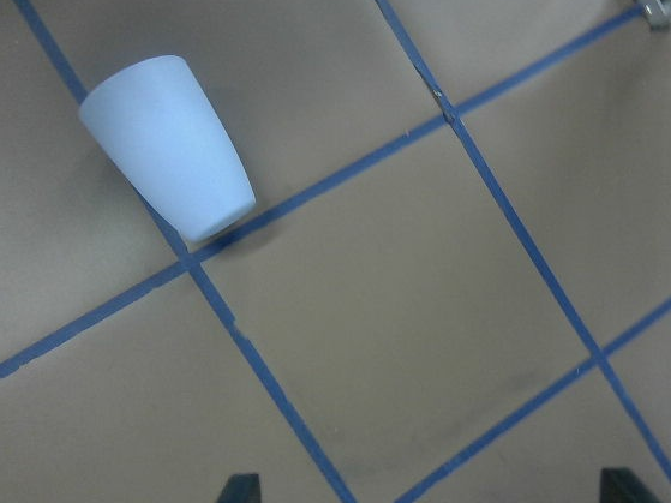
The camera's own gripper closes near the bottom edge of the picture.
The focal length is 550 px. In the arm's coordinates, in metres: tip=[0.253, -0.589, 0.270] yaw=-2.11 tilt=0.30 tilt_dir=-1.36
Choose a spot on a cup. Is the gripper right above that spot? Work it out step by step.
Cup: at (151, 119)
Going straight down, the gripper lands at: (323, 397)
Gap right in the image ≈ -0.115 m
Gap up in the image ≈ 0.183 m
Image right, in the arm's axes = (cos(yaw), sin(yaw)) = (cos(-2.11), sin(-2.11)) = (-0.513, -0.858)
Image up, in the arm's axes = (-sin(yaw), cos(yaw)) = (0.858, -0.513)
Move = gap right · image right + gap up · image up = -0.115 · (-0.513, -0.858) + 0.183 · (0.858, -0.513) = (0.216, 0.005) m
Goal = tip + move = (0.253, -0.589) + (0.216, 0.005) = (0.469, -0.584) m
Distance to move = √(0.216² + 0.005²) = 0.216 m
Lined up (within 0.02 m)? 0.216 ≥ 0.02, so no
